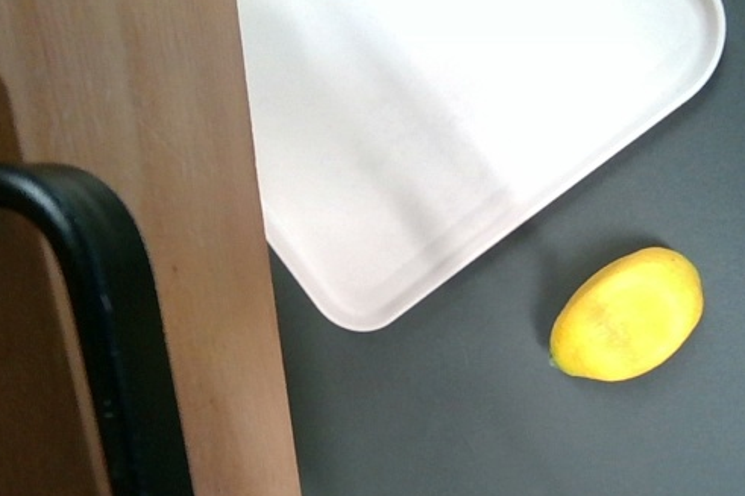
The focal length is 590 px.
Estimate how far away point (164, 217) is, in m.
0.14
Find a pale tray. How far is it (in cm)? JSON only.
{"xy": [471, 94], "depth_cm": 31.4}
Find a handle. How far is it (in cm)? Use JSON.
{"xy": [108, 398], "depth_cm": 8.3}
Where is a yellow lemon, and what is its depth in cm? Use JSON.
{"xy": [625, 316], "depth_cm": 28.6}
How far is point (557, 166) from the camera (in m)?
0.31
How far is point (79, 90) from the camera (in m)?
0.12
